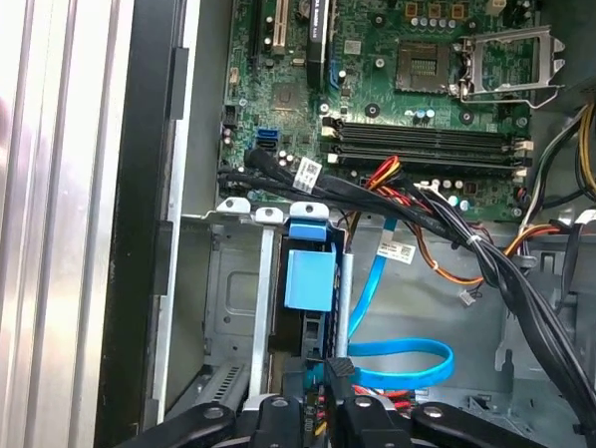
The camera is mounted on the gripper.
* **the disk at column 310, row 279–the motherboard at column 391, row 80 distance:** 8.4in
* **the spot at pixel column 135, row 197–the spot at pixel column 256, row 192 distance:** 6.1in
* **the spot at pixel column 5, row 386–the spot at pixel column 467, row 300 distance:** 16.1in
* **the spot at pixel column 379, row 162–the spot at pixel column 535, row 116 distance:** 5.6in
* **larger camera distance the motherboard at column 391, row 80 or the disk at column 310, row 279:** the motherboard
